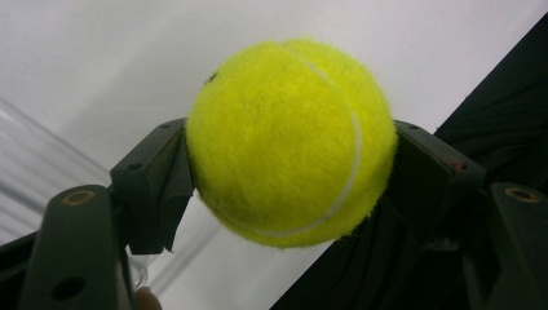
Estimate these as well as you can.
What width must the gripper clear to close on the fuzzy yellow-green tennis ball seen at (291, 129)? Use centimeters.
5.4
